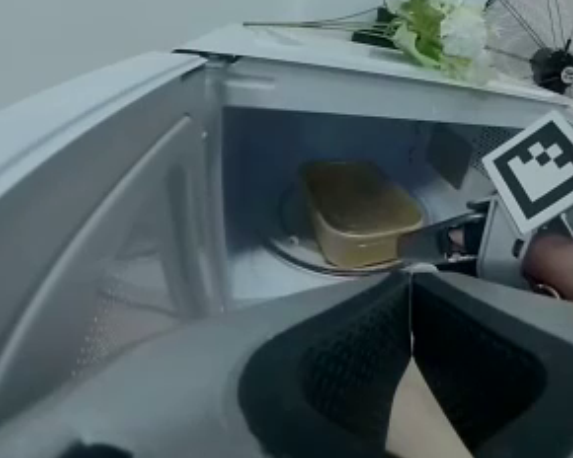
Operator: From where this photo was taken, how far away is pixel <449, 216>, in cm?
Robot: 37.7 cm
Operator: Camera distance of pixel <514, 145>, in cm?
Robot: 15.4 cm
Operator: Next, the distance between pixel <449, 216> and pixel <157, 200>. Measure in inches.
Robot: 14.5 in
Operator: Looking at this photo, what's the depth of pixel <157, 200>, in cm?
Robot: 13.1 cm
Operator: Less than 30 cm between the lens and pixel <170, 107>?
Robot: yes
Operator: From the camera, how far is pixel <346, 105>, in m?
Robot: 0.188 m
